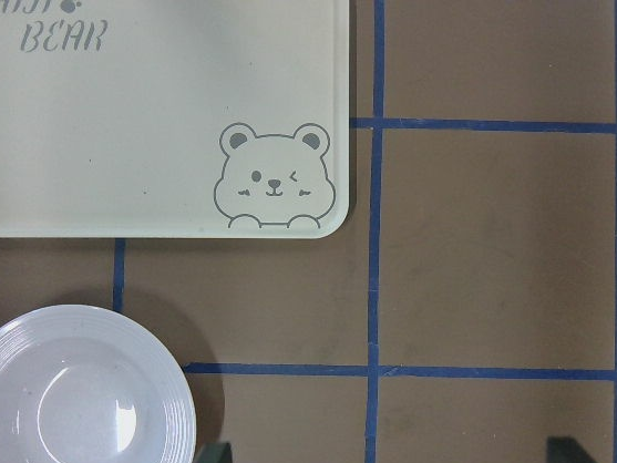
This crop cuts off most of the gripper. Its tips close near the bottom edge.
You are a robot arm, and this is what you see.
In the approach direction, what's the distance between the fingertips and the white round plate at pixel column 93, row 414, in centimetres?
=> 31.5 cm
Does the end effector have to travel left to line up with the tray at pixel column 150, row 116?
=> Yes
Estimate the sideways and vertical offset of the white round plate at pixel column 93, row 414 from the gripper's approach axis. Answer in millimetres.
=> Left: 254 mm, down: 119 mm
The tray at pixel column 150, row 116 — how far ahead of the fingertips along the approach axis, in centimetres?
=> 35.8 cm
